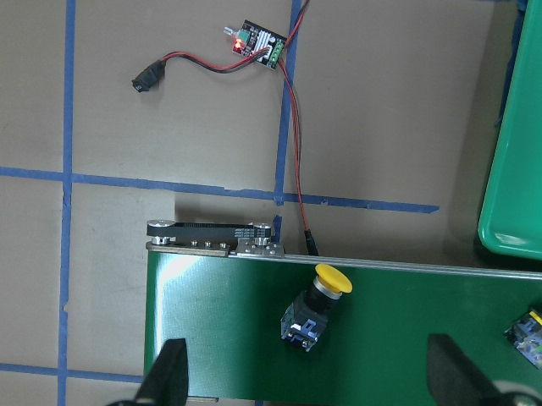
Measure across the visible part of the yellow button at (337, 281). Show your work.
Physical size: about 3.9 cm
Edges: (315, 267), (351, 291)
Apparent size = sqrt((351 - 315)^2 + (291 - 267)^2) = 43 px
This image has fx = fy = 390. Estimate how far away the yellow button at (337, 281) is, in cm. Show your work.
Distance from the camera = focal length * physical size / apparent size = 390 * 3.9 / 43 = 35.4 cm
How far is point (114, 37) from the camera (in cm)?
42.3
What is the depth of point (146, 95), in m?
0.431
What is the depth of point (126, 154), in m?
0.439
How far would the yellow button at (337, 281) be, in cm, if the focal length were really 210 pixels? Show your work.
Distance from the camera = focal length * physical size / apparent size = 210 * 3.9 / 43 = 19.0 cm
